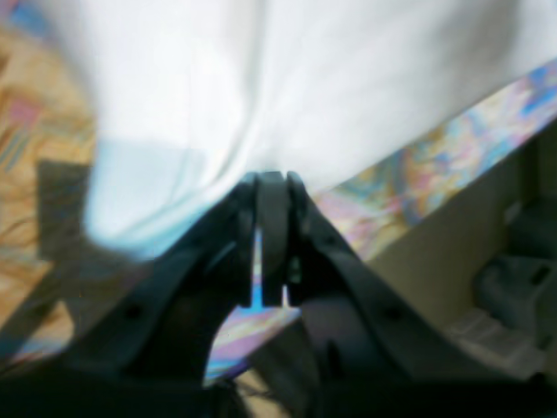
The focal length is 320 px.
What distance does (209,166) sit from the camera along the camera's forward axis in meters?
0.129

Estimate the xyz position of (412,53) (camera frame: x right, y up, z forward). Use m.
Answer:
(0.075, 0.088, 0.179)

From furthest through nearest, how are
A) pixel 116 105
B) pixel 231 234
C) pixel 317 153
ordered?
pixel 317 153, pixel 116 105, pixel 231 234

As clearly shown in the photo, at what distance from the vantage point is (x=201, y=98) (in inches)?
4.86

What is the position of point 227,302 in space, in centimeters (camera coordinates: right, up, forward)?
(-1.5, -2.7, 9.2)

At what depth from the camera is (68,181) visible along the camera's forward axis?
10.5 centimetres

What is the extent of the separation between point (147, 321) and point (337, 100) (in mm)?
135

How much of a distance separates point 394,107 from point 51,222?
171mm

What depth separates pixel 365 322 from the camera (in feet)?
0.202

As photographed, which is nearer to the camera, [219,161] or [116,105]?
[116,105]

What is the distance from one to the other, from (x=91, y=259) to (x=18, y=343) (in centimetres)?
3.6

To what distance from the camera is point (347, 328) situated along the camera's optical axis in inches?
2.71

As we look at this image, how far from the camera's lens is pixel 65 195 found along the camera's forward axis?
10.5cm

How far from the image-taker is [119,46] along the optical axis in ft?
0.351

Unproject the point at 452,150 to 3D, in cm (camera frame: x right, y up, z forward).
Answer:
(11.5, 3.9, 21.1)

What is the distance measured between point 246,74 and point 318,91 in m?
0.037

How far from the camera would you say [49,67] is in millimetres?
98

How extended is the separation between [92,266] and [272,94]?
0.328 ft

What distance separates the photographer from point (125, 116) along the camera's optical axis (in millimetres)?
111

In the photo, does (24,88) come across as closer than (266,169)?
Yes

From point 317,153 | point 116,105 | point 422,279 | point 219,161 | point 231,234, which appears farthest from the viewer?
point 422,279

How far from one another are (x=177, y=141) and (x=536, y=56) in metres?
0.285

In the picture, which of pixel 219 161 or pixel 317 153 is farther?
pixel 317 153
